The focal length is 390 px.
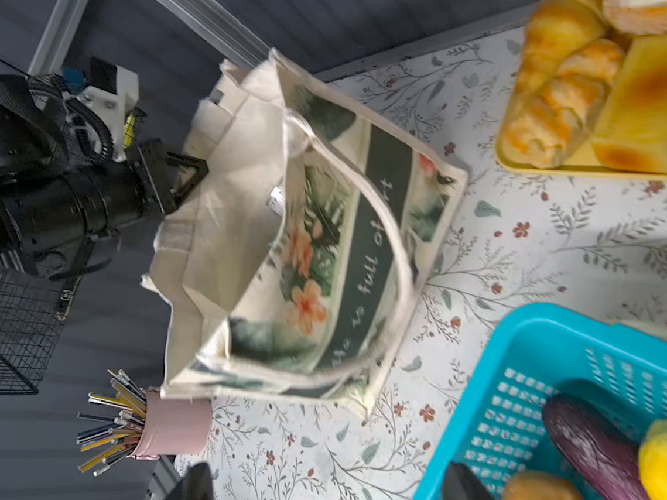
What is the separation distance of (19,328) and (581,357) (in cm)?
69.6

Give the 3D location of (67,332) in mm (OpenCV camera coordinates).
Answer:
(-425, 124, 623)

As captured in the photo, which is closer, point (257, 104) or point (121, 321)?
point (257, 104)

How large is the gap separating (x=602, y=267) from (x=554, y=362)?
0.337ft

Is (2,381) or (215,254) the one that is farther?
(2,381)

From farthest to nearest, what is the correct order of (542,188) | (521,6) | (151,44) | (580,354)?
(151,44) > (521,6) > (542,188) > (580,354)

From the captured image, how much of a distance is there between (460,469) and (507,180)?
1.298 ft

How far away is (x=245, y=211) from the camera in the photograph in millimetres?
469

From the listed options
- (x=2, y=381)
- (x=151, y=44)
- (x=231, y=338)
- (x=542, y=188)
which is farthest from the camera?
(x=151, y=44)

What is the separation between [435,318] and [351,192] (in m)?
0.196

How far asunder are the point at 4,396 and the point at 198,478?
0.685 m

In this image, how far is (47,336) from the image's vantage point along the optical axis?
59.6cm

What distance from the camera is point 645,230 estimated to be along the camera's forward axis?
0.330 metres

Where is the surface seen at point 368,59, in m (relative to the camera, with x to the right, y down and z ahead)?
(0.058, -0.307, 0.688)

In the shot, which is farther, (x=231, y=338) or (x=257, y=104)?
(x=257, y=104)

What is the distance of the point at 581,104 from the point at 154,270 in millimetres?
408

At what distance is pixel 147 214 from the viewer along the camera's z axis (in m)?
0.383

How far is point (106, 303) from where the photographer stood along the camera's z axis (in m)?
0.658

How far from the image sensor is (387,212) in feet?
1.063

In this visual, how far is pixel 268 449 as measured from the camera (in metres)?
0.548

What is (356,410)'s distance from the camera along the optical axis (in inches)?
17.95

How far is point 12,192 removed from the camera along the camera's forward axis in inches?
11.84

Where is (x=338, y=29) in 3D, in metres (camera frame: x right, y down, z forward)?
(0.007, -0.343, 0.666)
